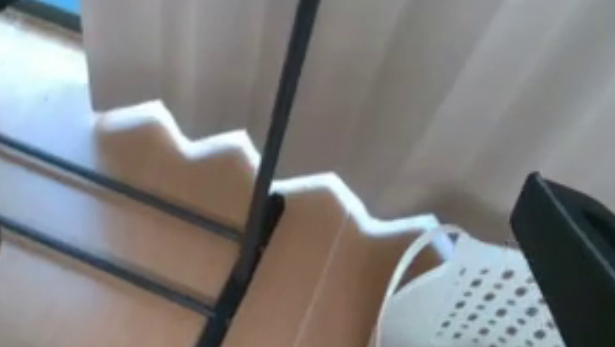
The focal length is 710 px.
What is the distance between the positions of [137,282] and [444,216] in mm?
561

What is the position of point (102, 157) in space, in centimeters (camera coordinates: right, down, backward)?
(-40.2, -3.2, -135.0)

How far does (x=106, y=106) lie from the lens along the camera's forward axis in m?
1.356

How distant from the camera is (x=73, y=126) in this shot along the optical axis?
137.4cm

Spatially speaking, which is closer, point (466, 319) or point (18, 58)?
point (466, 319)

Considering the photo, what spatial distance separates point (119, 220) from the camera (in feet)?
4.197

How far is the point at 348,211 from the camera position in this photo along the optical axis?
1395 mm

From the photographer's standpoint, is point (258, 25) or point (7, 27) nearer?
point (258, 25)

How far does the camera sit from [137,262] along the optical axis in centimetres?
123.9

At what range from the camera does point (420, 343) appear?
1186 millimetres

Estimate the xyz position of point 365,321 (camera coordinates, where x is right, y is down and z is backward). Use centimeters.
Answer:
(9.9, 26.6, -127.6)

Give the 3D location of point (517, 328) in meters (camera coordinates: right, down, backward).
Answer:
(0.315, 0.239, -1.123)

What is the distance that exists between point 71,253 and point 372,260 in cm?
55.6

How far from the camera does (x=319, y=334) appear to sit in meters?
1.241

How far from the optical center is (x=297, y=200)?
139.1cm

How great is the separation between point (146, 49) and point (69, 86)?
0.937 ft

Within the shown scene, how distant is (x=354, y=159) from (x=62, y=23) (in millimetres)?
707

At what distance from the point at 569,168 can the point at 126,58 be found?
0.747 meters

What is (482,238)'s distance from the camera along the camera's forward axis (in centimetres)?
129.9

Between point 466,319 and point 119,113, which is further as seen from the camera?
point 119,113

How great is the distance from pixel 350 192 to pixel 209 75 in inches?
14.09
